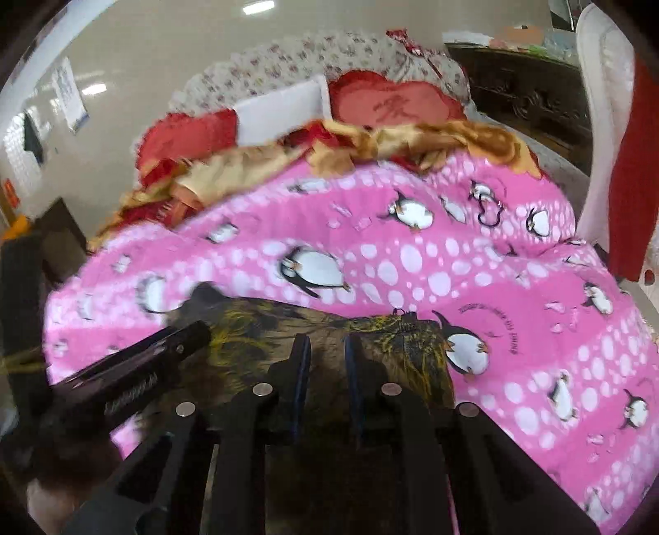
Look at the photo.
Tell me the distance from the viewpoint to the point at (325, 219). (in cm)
about 23.6 centimeters
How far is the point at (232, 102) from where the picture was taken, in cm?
about 63.4 centimeters
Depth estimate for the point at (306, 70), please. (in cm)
about 60.6 centimeters
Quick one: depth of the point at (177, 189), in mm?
about 314 millimeters
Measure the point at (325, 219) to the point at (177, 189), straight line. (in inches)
about 9.8 inches
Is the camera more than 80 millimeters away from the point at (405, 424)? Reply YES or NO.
NO
